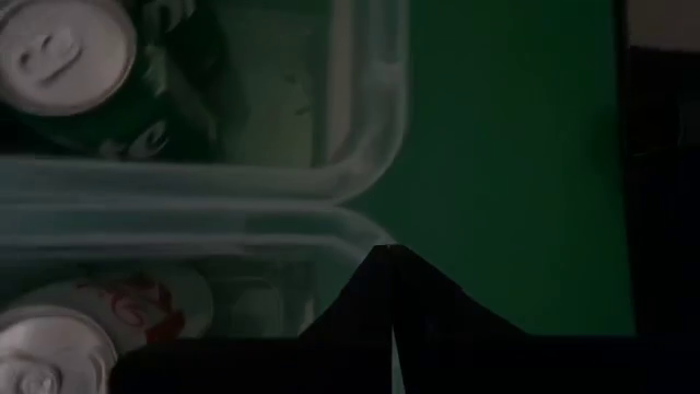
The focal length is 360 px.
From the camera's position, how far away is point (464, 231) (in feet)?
0.92

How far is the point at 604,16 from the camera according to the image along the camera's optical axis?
1.043 ft

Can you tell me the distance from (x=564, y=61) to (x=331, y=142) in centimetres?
21.9

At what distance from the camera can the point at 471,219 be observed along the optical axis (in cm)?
28.1

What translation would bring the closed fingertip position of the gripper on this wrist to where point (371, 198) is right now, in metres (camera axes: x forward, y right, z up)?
(0.164, 0.004, 0.021)

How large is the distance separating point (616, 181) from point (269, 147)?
29.4 cm

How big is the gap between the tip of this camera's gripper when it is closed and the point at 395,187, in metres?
0.17

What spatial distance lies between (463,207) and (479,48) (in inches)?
5.34

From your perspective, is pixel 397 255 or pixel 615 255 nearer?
pixel 397 255

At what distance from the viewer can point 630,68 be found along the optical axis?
1.032 ft

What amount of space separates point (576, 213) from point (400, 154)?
0.515 ft

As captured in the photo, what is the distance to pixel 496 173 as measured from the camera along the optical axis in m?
0.29

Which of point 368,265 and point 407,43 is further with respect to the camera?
point 407,43

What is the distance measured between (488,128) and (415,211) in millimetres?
94

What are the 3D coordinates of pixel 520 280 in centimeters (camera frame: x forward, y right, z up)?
(27.8, 13.2, -6.3)

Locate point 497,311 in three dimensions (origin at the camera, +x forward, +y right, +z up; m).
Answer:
(0.274, 0.112, -0.085)

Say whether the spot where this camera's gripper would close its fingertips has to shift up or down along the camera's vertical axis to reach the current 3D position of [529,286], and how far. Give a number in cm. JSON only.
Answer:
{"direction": "down", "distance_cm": 4.8}

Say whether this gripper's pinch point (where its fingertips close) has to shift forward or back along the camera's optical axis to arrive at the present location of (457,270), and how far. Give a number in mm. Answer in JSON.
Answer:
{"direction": "forward", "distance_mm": 166}

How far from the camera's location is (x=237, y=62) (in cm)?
26.6

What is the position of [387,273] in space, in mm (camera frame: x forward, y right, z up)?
(83, 8, -17)

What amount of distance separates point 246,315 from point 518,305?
8.16 inches

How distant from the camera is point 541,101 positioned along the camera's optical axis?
0.30m

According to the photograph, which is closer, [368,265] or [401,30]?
[368,265]

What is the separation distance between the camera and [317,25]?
278mm

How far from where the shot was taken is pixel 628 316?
0.28 meters
